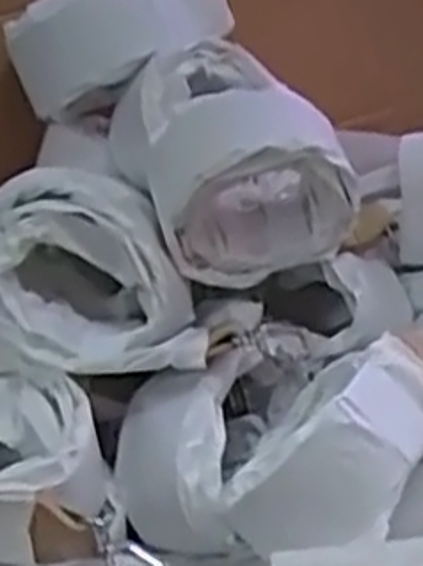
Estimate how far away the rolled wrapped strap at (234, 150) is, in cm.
57.5
